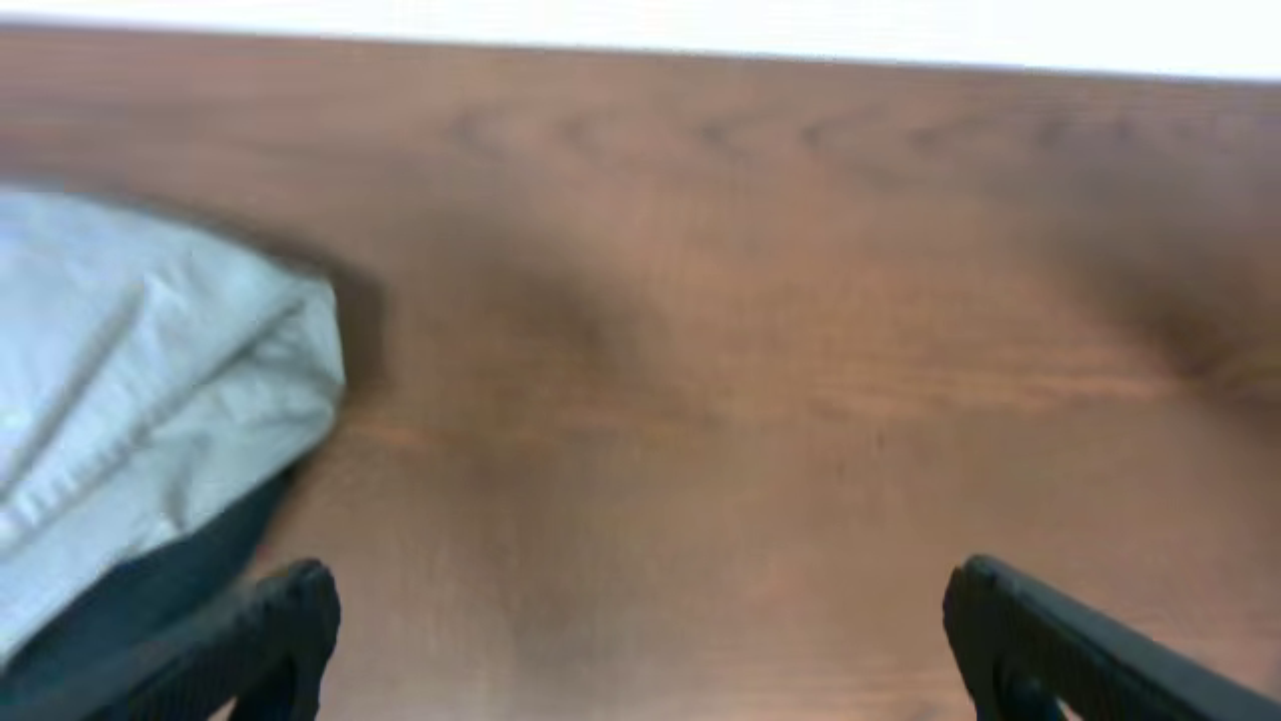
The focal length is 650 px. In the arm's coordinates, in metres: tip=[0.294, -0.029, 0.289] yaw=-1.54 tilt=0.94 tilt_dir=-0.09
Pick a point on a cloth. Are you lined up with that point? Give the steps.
Cloth: at (171, 353)
Going straight down, the gripper lands at: (552, 664)
Error right in the picture ≈ -0.170 m
Error up in the picture ≈ 0.108 m
Picture right, in the arm's axes = (cos(yaw), sin(yaw)) = (cos(-1.54), sin(-1.54)) = (0.031, -1.000)
Picture up, in the arm's axes = (-sin(yaw), cos(yaw)) = (1.000, 0.031)
Move = error right * picture right + error up * picture up = -0.170 * (0.031, -1.000) + 0.108 * (1.000, 0.031) = (0.103, 0.173) m
New position = tip + move = (0.294, -0.029) + (0.103, 0.173) = (0.397, 0.144) m
Length of the move = sqrt(0.103^2 + 0.173^2) = 0.201 m
Lined up (within 0.02 m)? 0.201 >= 0.02, so no
